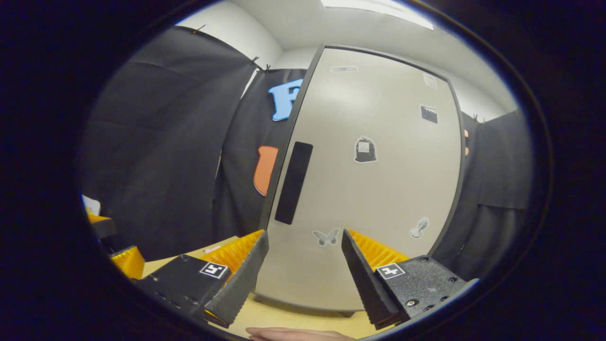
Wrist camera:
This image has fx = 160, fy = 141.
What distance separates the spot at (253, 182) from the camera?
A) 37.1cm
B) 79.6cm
B)
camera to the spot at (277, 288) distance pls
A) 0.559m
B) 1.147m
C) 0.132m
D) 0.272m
D)
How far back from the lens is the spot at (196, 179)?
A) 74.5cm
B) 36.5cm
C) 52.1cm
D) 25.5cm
A)
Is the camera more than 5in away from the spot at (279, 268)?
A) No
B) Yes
B)
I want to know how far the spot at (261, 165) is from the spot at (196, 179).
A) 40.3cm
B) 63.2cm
A)
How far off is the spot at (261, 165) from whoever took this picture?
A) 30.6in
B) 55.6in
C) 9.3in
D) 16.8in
A)
